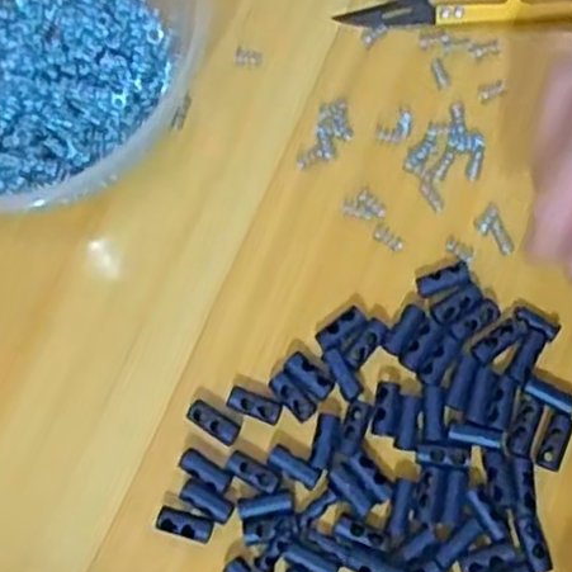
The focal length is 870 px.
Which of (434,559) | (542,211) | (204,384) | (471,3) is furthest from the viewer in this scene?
(471,3)

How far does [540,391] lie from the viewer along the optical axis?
289 mm

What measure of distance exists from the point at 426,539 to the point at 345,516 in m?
0.027

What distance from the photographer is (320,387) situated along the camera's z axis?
295mm

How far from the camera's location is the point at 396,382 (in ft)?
0.982

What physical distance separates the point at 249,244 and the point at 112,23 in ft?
0.314

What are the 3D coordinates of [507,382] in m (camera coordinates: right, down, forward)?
(0.075, 0.033, 0.290)

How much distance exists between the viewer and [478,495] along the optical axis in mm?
281

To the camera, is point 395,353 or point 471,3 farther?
point 471,3

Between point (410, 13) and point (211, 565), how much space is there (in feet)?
0.703

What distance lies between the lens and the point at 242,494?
29.1cm

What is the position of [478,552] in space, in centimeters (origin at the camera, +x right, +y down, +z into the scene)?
(6.2, 8.6, 27.6)

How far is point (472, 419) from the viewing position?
288 millimetres

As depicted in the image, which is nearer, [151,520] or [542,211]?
[542,211]

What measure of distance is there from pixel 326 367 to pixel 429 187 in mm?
76

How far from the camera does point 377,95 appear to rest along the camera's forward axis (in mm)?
327

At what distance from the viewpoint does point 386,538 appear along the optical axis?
0.279 meters

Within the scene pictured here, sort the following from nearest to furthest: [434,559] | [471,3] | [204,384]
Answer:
[434,559] < [204,384] < [471,3]

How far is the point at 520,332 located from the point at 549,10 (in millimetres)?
126

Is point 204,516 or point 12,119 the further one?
point 12,119

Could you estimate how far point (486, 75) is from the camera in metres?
0.327

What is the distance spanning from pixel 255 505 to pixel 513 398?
0.093m

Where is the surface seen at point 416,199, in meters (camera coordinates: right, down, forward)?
(0.048, -0.031, 0.317)
